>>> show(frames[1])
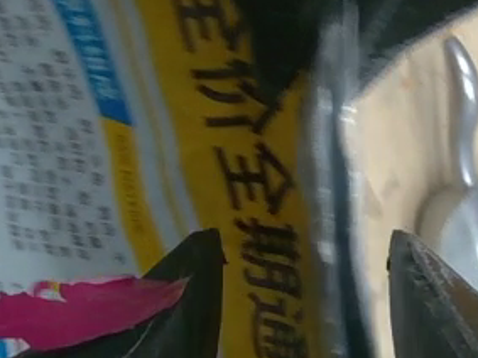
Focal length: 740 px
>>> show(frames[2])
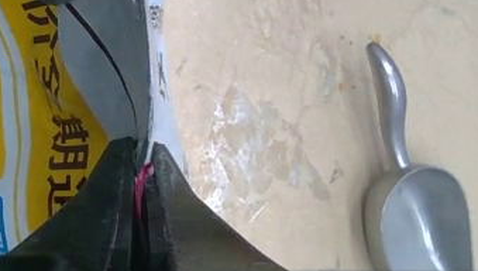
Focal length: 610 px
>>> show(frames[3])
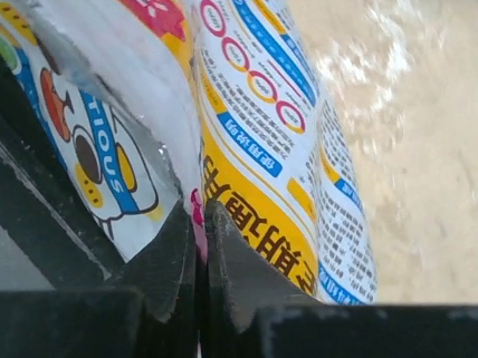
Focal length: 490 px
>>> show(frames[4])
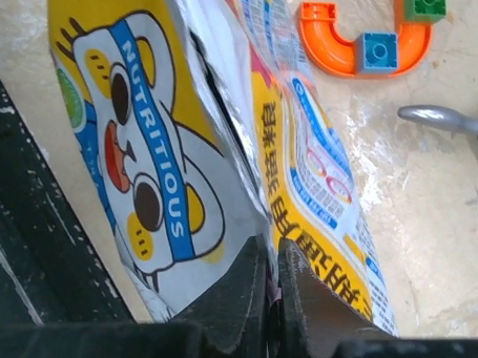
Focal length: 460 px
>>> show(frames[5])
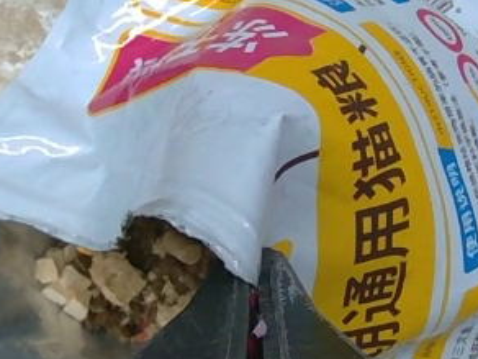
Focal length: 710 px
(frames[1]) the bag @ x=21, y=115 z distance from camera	0.176 m
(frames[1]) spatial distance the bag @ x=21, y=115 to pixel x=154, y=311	0.091 m
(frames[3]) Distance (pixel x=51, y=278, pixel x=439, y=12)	0.394 m
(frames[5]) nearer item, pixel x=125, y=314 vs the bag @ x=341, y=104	The bag @ x=341, y=104
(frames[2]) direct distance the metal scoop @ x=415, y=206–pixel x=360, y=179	0.043 m
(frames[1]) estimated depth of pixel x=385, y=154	0.455 m
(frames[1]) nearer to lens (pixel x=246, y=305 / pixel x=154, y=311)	Pixel x=154, y=311
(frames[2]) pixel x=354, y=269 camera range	0.495 m
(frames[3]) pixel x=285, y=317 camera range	0.034 m
